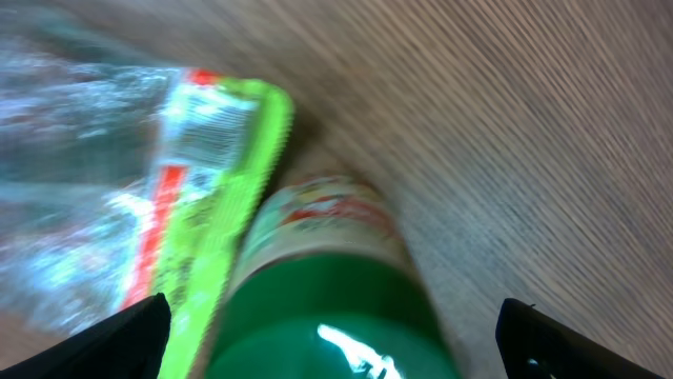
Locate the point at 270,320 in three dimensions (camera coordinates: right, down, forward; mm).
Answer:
(-13, 28, 72)

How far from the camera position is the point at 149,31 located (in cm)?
12.4

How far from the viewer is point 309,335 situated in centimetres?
6.8

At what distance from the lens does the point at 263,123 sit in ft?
0.372

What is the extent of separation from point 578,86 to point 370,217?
0.343ft

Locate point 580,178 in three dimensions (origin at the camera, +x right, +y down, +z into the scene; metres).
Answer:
(0.112, -0.004, 0.153)

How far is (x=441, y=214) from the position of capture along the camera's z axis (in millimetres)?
157

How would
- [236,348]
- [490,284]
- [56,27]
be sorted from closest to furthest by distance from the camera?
[236,348] → [56,27] → [490,284]

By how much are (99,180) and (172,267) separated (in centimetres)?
4.3

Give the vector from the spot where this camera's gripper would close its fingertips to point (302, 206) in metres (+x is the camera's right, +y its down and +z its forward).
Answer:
(-0.010, -0.029, 0.019)

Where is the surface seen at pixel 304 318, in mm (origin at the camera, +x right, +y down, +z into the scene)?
(-6, 26, 69)

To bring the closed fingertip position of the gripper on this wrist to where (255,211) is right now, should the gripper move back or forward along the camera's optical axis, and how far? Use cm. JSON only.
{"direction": "forward", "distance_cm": 5.1}

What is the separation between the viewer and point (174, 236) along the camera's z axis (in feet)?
0.440

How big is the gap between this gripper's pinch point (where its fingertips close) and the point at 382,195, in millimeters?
69

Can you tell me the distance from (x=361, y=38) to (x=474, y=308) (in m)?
0.145

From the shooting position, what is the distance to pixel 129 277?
138mm

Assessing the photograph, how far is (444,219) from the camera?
0.519 feet

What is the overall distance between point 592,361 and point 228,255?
119 millimetres

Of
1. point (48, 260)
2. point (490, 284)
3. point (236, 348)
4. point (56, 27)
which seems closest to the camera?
point (236, 348)

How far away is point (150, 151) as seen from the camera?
117 mm

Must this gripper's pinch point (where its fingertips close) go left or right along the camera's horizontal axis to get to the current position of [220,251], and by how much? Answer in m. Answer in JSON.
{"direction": "left", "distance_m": 0.046}

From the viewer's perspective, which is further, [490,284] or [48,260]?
[490,284]

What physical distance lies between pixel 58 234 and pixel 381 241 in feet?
0.412

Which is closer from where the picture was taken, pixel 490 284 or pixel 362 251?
pixel 362 251

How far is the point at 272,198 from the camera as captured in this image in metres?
0.140

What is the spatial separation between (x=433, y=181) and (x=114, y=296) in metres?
0.143

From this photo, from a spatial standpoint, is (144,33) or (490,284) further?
(490,284)
